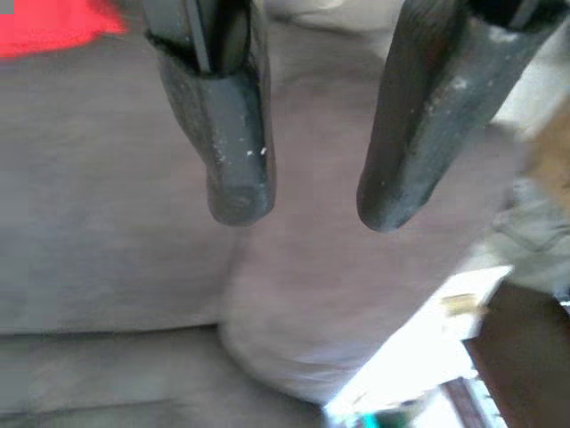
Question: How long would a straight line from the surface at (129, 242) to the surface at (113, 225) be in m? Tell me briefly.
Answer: Measured point to point, the surface at (129, 242) and the surface at (113, 225) are 0.034 metres apart.

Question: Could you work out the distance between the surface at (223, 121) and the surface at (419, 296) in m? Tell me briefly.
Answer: The straight-line distance between the surface at (223, 121) and the surface at (419, 296) is 0.370 metres.

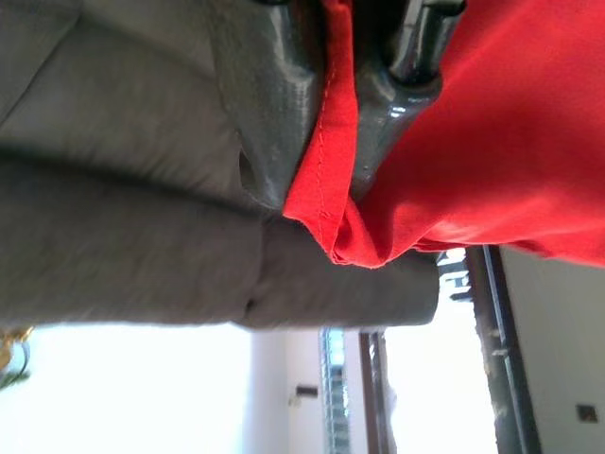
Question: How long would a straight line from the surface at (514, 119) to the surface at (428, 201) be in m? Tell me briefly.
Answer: Measured point to point, the surface at (514, 119) and the surface at (428, 201) are 0.036 metres apart.

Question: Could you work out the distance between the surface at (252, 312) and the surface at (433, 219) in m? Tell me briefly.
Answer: The straight-line distance between the surface at (252, 312) and the surface at (433, 219) is 0.705 metres.

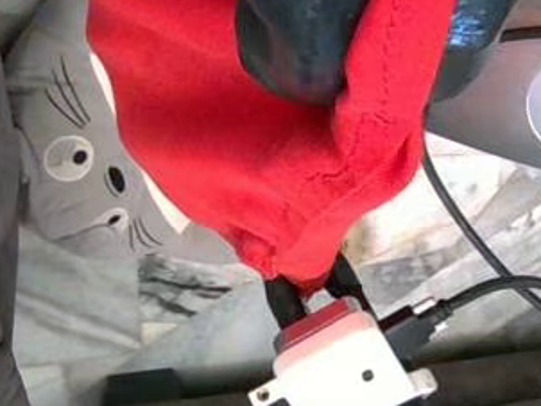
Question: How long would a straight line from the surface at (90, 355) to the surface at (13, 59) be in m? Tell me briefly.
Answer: Measured point to point, the surface at (90, 355) and the surface at (13, 59) are 0.650 metres apart.

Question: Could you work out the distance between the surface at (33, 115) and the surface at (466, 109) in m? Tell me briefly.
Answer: The straight-line distance between the surface at (33, 115) and the surface at (466, 109) is 0.653 metres.

